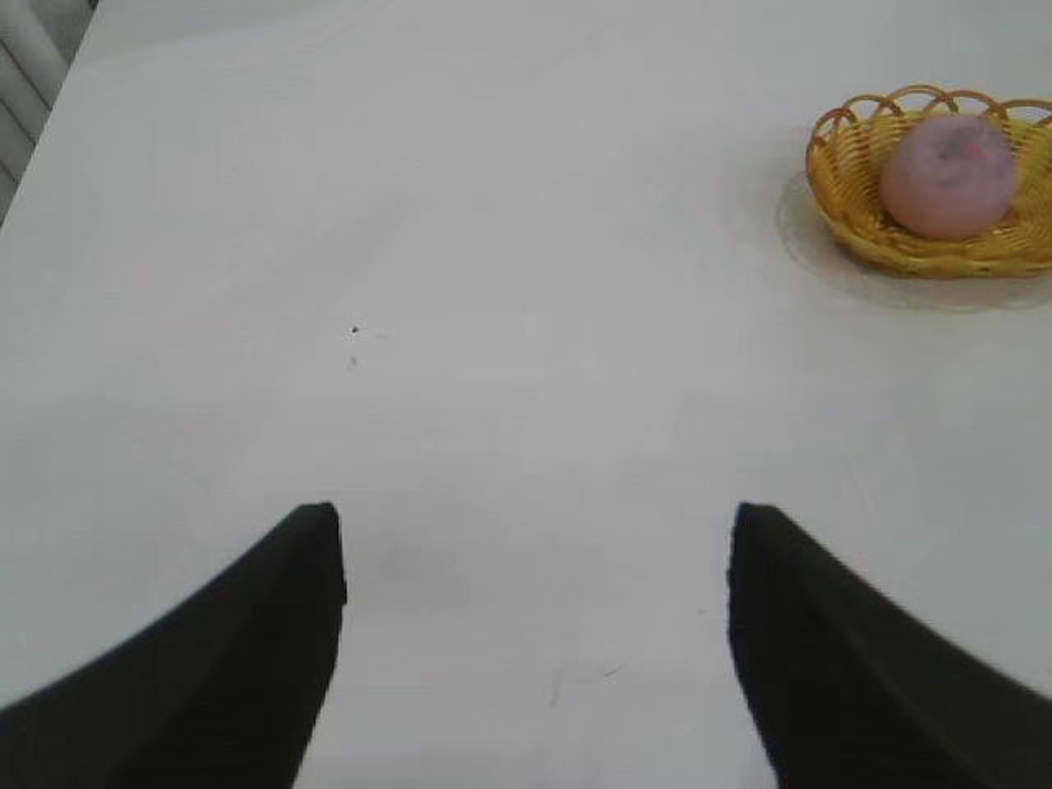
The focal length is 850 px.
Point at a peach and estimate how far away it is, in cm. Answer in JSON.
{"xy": [947, 173], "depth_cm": 37.8}
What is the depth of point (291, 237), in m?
0.421
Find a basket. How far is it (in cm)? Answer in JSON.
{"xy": [847, 186], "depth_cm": 40.8}
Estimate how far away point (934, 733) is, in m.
0.068
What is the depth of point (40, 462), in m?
0.346
